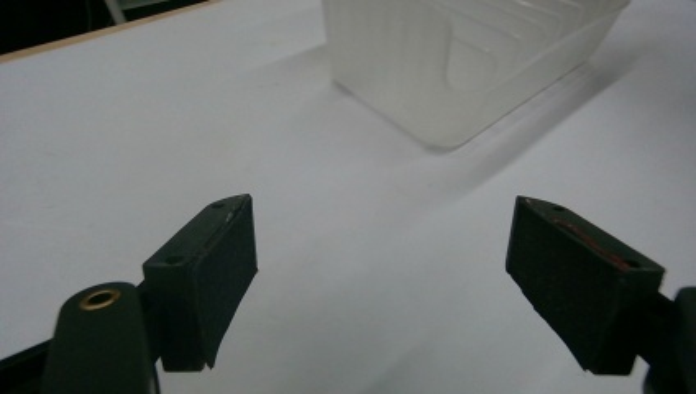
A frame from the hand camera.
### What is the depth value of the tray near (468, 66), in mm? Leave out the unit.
220

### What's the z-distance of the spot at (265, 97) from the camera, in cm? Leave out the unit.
28.1

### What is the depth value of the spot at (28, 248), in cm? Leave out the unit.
19.4

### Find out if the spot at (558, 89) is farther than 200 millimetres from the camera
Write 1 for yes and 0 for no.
1

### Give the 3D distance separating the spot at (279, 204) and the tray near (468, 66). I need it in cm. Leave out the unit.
14.4

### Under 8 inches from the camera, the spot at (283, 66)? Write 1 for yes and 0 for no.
0

